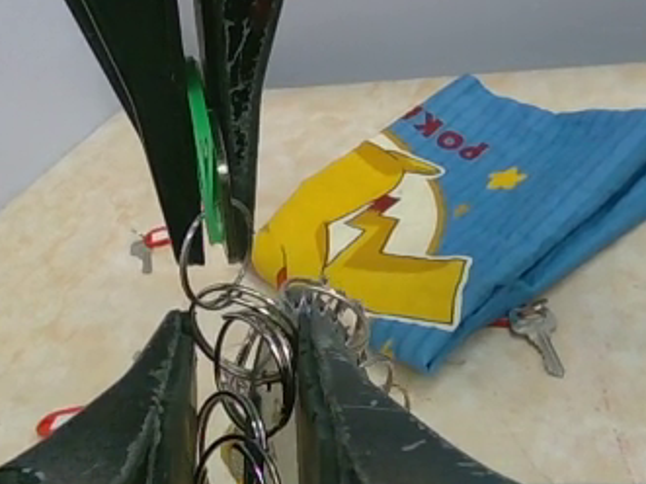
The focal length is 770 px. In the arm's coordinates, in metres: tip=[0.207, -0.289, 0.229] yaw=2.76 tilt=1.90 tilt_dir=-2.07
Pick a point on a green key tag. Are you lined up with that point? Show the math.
Green key tag: pixel (203, 133)
Spot straight below the gripper: (250, 335)
Gap right in the picture ≈ 0.006 m, after correcting for the viewing angle (in raw pixels, the point is left of the landing spot)
Gap up in the picture ≈ 0.004 m
Picture right, in the arm's axes = (cos(yaw), sin(yaw)) = (cos(2.76), sin(2.76)) = (-0.928, 0.372)
Picture up, in the arm's axes = (-sin(yaw), cos(yaw)) = (-0.372, -0.928)
Move = gap right * picture right + gap up * picture up = 0.006 * (-0.928, 0.372) + 0.004 * (-0.372, -0.928) = (-0.007, -0.001) m
Target = tip + move = (0.207, -0.289) + (-0.007, -0.001) = (0.200, -0.290) m
Length of the move = sqrt((-0.007)^2 + (-0.001)^2) = 0.007 m
Lined up (within 0.02 m)? 0.007 < 0.02, so yes
